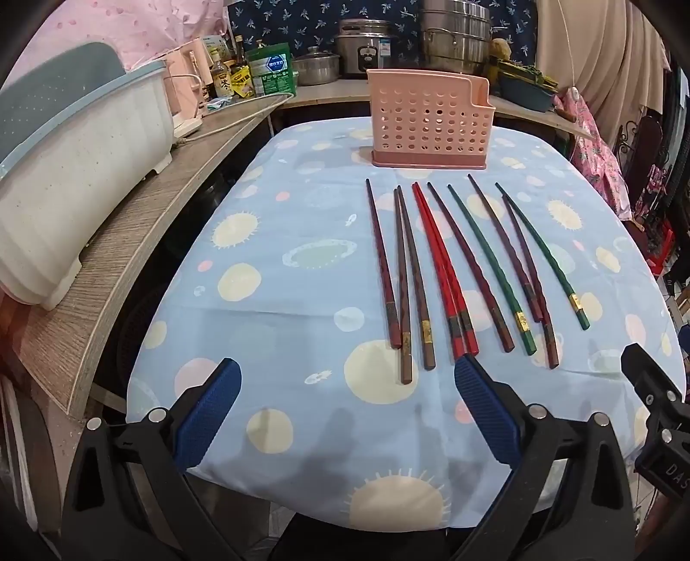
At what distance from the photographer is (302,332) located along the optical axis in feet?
0.694

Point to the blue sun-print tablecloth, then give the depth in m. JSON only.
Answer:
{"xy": [276, 302], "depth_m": 0.232}

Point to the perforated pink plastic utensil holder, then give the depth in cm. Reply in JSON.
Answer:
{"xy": [429, 119], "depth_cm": 30.2}

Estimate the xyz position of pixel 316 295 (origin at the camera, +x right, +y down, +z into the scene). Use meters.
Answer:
(-0.026, 0.014, 0.233)

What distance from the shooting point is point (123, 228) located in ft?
0.793

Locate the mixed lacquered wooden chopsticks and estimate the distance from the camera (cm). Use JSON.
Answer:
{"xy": [449, 276], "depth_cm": 22.9}

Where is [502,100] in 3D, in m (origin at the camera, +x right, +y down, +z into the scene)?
(0.535, -0.610, 0.632)

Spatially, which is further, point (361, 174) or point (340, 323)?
point (361, 174)

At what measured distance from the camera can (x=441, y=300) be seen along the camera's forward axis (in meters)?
0.218

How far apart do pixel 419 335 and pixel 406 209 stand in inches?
6.29

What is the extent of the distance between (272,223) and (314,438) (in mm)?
238

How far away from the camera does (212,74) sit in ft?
2.209

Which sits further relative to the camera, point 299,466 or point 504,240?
point 504,240

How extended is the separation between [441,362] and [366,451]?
0.085 meters

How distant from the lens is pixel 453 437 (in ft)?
0.481

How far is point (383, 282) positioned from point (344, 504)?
182 millimetres

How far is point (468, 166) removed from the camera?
1.154ft

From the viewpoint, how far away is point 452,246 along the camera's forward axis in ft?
0.836

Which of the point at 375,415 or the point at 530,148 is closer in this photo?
the point at 375,415

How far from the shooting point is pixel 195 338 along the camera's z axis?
0.213 metres
